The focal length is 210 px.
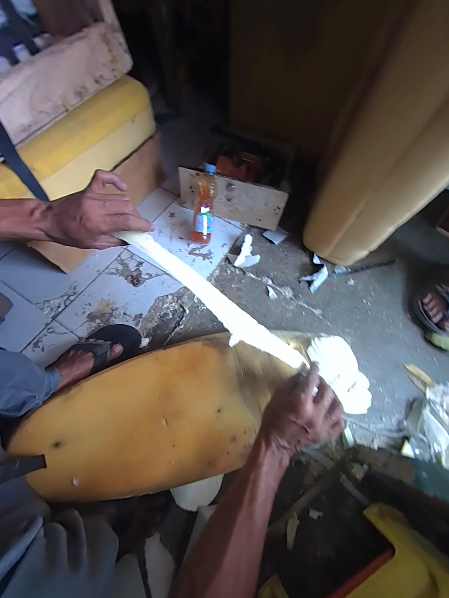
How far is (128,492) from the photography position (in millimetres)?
402

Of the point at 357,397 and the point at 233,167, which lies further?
the point at 233,167

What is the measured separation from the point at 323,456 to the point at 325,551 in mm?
162

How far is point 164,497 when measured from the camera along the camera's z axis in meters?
0.453

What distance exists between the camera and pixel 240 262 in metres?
0.713

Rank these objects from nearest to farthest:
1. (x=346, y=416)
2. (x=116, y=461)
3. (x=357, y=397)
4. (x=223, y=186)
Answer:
1. (x=116, y=461)
2. (x=357, y=397)
3. (x=346, y=416)
4. (x=223, y=186)

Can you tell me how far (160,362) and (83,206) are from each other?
0.351m

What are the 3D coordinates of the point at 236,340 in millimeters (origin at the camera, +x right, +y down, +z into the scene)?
(19, 65, 336)

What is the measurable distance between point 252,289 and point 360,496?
566 millimetres

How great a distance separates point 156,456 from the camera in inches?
16.35

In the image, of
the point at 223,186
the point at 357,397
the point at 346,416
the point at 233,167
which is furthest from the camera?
the point at 233,167

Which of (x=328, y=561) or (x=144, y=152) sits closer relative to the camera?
(x=328, y=561)

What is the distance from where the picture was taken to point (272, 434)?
0.317 metres

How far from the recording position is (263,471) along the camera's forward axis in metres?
0.293

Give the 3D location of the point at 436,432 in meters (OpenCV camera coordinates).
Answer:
(0.524, 0.331, 0.522)

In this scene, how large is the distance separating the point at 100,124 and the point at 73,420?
684 millimetres

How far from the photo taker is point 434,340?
0.620 metres

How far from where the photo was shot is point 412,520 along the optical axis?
472mm

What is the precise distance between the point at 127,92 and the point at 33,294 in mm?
612

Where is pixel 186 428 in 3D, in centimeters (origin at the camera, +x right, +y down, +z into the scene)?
(-7.9, 27.0, 44.1)

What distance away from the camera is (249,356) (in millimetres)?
509

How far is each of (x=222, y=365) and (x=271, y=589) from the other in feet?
1.371

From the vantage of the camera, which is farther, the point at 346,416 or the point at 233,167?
the point at 233,167
